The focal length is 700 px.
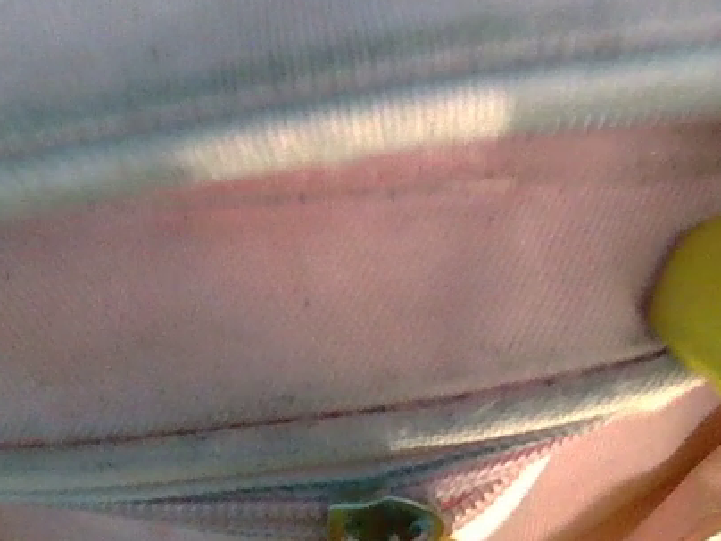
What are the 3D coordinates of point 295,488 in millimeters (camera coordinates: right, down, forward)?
(-8, 26, 82)

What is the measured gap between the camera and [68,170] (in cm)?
7.7

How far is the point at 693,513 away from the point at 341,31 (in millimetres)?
95

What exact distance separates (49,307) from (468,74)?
55mm

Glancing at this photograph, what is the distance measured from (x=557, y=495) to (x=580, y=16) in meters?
0.068

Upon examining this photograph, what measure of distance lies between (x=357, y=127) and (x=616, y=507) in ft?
0.254

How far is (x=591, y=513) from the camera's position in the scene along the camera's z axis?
4.25 inches

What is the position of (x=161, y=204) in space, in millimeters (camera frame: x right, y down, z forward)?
(-23, -7, 81)

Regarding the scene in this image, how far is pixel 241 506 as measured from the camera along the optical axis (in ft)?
0.268

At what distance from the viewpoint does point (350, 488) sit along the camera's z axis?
82 millimetres

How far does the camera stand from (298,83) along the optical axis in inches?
2.98

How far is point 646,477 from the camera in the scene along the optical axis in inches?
4.32

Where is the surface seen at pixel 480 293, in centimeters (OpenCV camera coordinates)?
(1.4, 0.3, 8.3)

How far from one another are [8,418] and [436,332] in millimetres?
52

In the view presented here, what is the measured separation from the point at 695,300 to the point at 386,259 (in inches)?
1.45

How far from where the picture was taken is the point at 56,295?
0.269 ft

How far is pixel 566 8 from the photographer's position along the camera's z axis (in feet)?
0.249

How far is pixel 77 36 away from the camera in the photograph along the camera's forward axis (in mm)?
78
